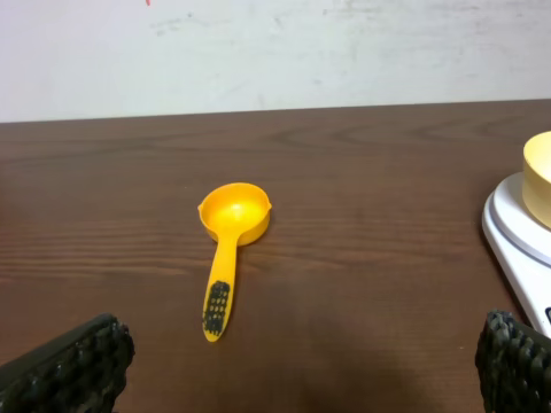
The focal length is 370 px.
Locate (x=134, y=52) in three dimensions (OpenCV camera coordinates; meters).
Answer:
(-0.202, -0.224, 0.558)

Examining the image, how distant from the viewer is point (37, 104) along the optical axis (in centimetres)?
61.4

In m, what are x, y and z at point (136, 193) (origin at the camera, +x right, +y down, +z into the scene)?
(-0.157, -0.015, 0.439)

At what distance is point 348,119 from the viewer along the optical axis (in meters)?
0.55

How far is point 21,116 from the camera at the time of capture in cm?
62.6

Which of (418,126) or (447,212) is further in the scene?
(418,126)

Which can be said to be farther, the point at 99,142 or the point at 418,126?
the point at 99,142

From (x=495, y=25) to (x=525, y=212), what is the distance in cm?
36.1

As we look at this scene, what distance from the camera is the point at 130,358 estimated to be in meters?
0.10

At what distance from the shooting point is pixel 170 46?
550 mm

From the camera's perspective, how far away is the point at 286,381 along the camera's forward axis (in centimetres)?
24.3

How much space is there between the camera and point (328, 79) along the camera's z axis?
56.7 centimetres

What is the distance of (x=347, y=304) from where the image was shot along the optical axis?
0.29 metres

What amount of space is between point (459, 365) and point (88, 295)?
0.29 m

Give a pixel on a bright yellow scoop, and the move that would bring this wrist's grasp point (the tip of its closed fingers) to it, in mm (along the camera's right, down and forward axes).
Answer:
(231, 239), offset (-45, -5, 237)

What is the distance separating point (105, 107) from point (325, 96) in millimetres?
348

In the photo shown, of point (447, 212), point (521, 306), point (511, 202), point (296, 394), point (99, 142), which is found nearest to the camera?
point (296, 394)

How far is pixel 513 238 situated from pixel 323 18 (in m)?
0.39
